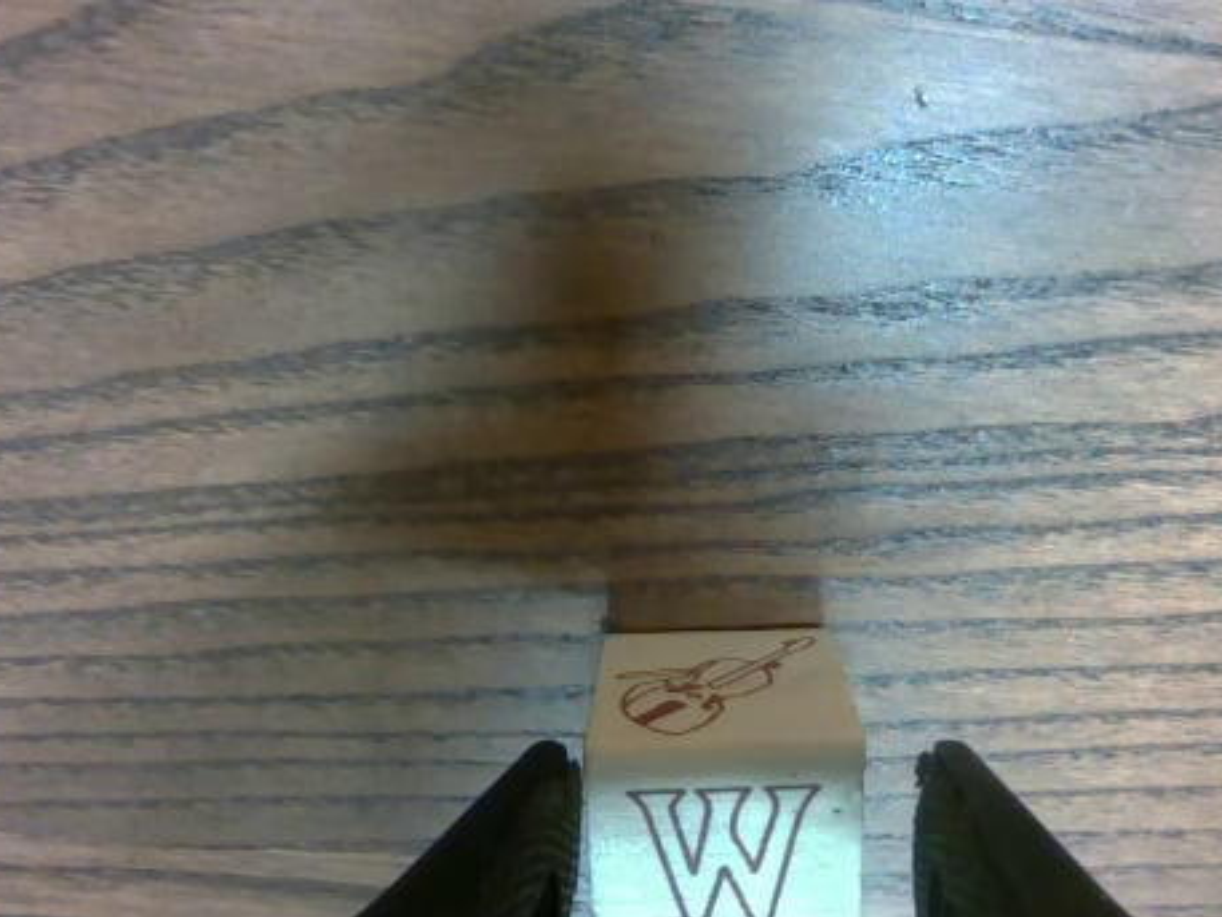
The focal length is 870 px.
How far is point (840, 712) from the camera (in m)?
0.098
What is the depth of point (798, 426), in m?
0.114
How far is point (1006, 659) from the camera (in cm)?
12.4
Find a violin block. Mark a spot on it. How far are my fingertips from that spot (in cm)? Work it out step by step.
Where the fingertips would meet: pixel (728, 790), depth ≈ 9.5 cm
Violin block: pixel (723, 747), depth ≈ 9.1 cm
Forward = object depth - fingertip depth = 9.1 - 9.5 = -0.4 cm
Right of the fingertips ≈ 0.0 cm
Down from the fingertips ≈ -0.6 cm
Total distance = √(forward² + right² + down²) = √((-0.4)² + 0.0² + (-0.6)²) = 0.7 cm
